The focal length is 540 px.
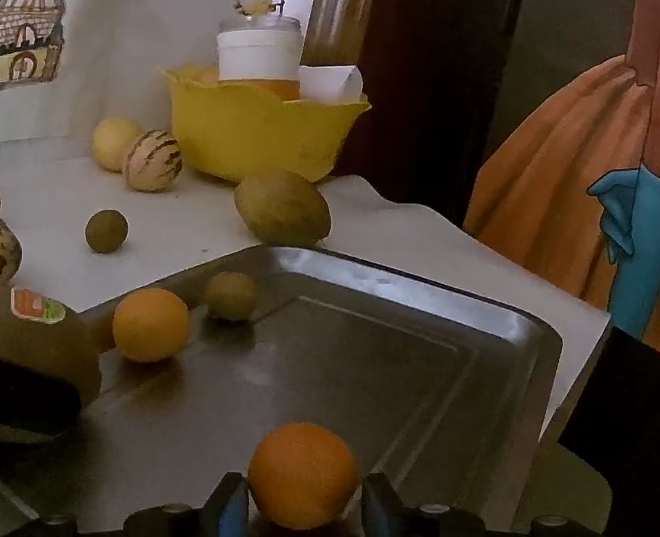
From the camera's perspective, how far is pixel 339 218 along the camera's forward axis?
0.49 metres

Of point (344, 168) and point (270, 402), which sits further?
point (344, 168)

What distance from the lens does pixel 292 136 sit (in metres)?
0.48

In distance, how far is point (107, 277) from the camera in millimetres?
303

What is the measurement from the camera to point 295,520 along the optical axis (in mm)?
138

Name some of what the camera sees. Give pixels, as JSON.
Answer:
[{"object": "tray", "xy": [446, 285]}]

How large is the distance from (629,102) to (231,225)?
1.760ft

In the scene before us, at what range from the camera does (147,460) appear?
178 millimetres

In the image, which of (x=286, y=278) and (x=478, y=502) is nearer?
(x=478, y=502)

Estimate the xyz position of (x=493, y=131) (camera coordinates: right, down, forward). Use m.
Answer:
(0.230, -0.199, 0.733)

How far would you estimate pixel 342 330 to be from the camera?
29.3cm

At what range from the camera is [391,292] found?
1.111ft

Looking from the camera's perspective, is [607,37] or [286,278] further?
[607,37]

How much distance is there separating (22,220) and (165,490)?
0.916ft

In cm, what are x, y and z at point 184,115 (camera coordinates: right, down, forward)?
(-13.5, -14.8, 49.0)

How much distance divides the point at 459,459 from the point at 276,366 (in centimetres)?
9.5

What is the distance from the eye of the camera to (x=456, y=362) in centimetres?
27.7

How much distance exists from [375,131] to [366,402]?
1.655ft
